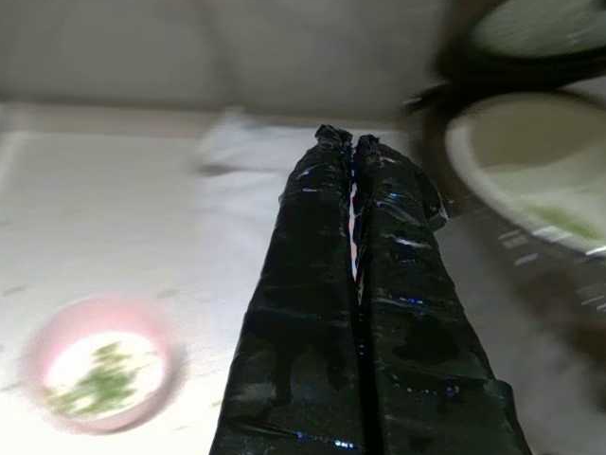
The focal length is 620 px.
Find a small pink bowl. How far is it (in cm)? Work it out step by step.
Pixel: (98, 315)
Edges: (25, 386), (172, 343)
Apparent size = √((172 - 25)² + (386 - 343)²) = 153 px
Real size ≈ 12.5 cm
Distance = focal length · real size / apparent size = 620 · 12.5 / 153 = 50.7 cm
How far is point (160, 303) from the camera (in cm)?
60.1
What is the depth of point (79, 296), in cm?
59.8
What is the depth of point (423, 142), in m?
0.562
